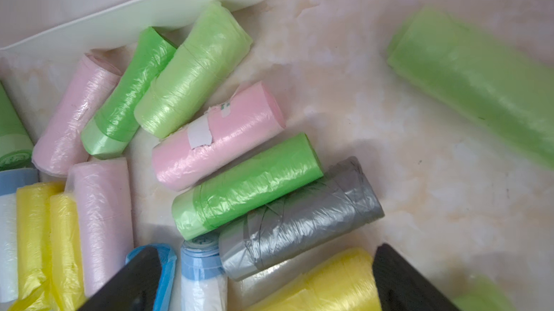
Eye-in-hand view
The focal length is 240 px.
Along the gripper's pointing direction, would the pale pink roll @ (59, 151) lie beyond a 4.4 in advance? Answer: Yes
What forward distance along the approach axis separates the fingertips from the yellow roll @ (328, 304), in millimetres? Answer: 46 mm or so.
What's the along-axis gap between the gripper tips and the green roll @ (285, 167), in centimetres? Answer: That'd be 10.6 cm.
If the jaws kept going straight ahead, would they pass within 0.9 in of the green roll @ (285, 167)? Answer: No
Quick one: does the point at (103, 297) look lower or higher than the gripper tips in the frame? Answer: In the frame, the point at (103, 297) appears lower than the gripper tips.
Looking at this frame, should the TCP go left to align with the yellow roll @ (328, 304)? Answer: No
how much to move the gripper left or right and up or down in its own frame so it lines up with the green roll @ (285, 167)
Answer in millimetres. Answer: The sideways and vertical offset from the gripper's axis to the green roll @ (285, 167) is 19 mm to the right and 36 mm down.
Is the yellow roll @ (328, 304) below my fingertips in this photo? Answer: Yes.
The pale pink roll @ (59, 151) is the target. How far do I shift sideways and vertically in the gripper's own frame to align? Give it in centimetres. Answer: In the gripper frame, pointing the fingers straight at the pale pink roll @ (59, 151) calls for a shift of 23.3 cm to the left and 6.2 cm down.
